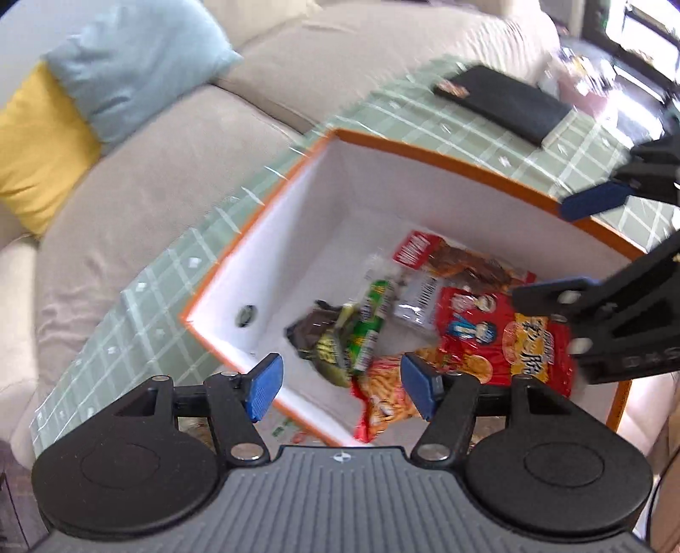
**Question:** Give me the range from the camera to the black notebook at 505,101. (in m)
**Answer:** approx. 0.374 m

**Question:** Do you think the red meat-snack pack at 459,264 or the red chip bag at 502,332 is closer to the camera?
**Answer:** the red chip bag

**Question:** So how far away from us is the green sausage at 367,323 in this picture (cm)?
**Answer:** approx. 25.4 cm

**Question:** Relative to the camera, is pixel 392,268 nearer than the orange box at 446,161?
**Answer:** no

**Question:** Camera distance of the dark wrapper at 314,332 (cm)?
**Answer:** approx. 27.0 cm

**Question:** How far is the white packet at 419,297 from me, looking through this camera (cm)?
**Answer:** approx. 27.1 cm

